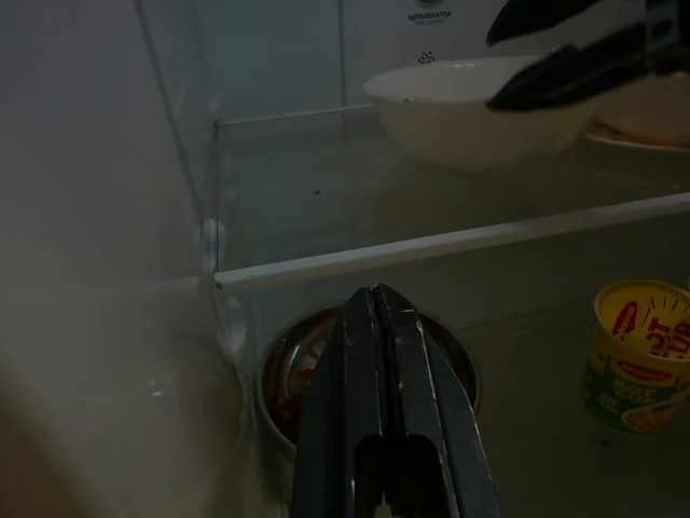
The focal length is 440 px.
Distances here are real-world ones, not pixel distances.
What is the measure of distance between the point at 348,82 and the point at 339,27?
0.185 ft

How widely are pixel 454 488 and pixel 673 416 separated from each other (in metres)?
0.416

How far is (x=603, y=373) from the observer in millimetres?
362

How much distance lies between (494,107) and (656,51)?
0.239ft

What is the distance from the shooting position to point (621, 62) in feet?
0.584

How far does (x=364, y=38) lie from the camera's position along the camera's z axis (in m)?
0.472

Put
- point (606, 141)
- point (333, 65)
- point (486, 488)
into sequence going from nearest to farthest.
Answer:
point (486, 488) < point (606, 141) < point (333, 65)

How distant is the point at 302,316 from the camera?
0.420m

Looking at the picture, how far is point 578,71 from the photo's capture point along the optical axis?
189 mm

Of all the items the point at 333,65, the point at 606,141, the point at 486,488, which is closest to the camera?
the point at 486,488

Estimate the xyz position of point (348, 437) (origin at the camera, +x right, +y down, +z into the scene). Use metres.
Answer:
(0.000, 0.027, 0.065)

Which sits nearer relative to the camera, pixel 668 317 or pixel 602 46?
pixel 602 46

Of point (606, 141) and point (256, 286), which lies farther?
point (606, 141)

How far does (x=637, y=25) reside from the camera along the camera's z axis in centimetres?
17.3

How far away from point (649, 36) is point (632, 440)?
0.360m

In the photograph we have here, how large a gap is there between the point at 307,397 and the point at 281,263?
149 mm

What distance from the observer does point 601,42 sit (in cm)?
18.4

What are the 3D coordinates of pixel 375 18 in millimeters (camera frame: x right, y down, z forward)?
(29, -253, 463)

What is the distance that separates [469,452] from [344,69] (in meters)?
0.483

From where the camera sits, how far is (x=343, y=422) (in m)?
0.068

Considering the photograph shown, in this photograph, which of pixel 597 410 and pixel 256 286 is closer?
pixel 256 286

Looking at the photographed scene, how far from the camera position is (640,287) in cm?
37.4

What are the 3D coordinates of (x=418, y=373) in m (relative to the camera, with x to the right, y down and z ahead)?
(0.012, 0.019, 0.073)
